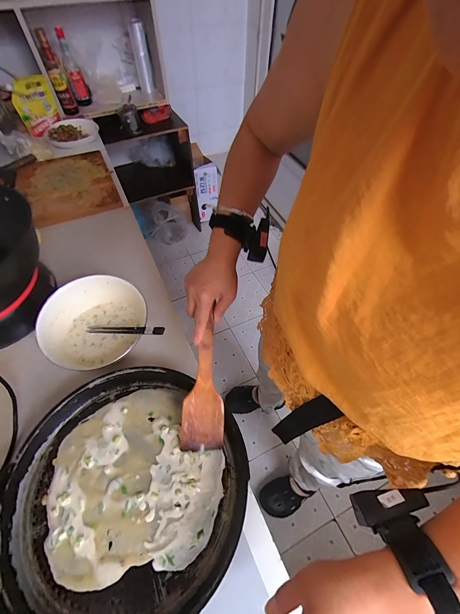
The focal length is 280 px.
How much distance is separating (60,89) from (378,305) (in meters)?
1.428

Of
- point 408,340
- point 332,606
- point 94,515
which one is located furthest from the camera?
point 94,515

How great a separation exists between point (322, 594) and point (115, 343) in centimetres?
48.9

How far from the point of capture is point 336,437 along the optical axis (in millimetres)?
346

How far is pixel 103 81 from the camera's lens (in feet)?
3.939

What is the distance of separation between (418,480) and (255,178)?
0.443m

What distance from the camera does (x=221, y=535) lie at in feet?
1.270

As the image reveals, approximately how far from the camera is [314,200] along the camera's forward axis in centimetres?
24.5

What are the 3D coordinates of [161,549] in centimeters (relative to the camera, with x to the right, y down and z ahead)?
(-9.3, 33.0, 37.6)

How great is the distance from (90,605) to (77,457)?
0.176 m

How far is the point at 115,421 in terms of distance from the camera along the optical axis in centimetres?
46.8

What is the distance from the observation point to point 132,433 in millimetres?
460

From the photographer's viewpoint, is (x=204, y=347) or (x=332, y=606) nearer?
(x=332, y=606)

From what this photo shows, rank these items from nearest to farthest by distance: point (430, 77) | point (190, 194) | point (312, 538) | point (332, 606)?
point (430, 77) < point (332, 606) < point (312, 538) < point (190, 194)

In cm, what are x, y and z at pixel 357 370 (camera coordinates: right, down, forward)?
(10.7, 5.3, 23.2)

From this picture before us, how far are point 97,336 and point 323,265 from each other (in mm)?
498

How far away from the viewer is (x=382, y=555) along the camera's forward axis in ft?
0.836

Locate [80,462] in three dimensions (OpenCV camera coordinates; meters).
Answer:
(-0.234, 0.244, 0.434)

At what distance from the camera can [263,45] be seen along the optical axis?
1.369 meters

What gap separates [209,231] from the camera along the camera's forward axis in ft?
5.912

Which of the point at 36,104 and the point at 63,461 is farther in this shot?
the point at 36,104

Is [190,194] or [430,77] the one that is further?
[190,194]

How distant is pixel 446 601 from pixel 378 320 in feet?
0.774
